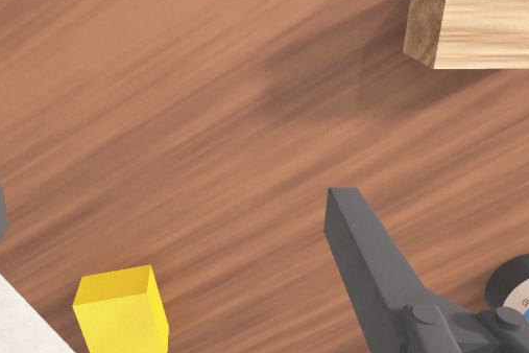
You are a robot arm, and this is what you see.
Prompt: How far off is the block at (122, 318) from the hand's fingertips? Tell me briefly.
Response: About 0.118 metres.

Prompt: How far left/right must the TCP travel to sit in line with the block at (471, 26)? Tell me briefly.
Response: Roughly 0.109 metres to the right for the block at (471, 26).

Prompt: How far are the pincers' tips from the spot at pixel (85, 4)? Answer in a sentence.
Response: I estimate 0.102 metres.

